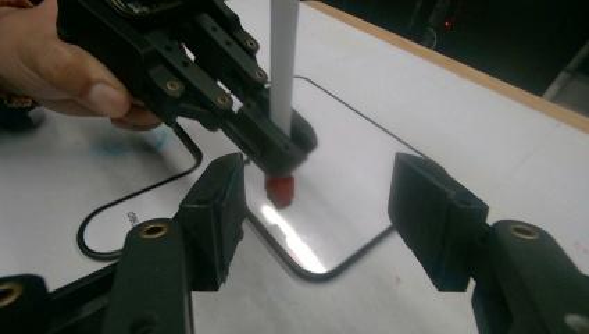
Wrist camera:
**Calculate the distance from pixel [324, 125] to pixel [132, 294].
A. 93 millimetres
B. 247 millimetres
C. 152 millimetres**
B

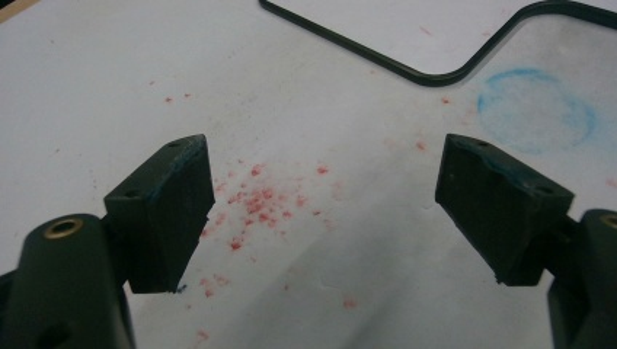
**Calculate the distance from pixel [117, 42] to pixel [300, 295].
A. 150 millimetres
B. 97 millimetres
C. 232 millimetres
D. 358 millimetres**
C

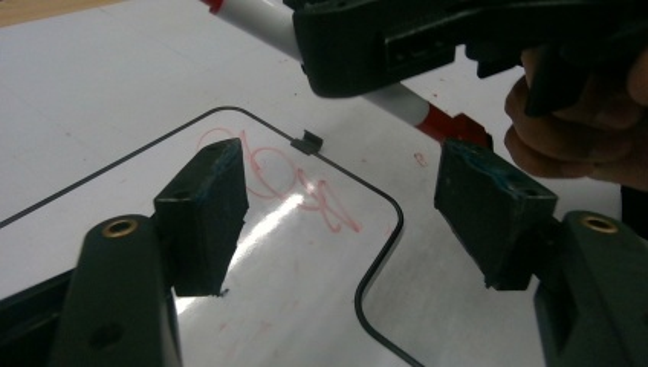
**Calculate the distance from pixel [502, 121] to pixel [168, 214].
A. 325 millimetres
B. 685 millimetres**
A

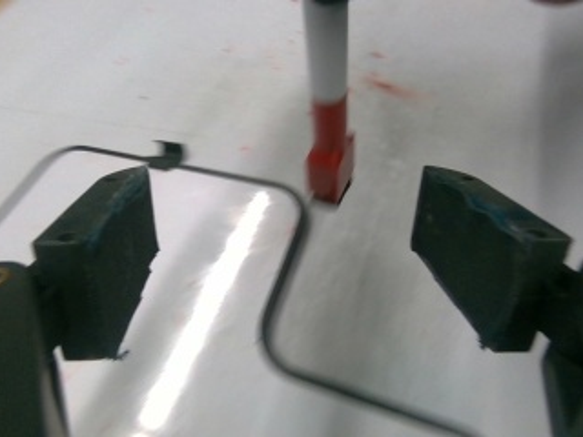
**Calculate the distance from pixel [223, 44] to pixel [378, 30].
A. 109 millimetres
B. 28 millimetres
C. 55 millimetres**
A

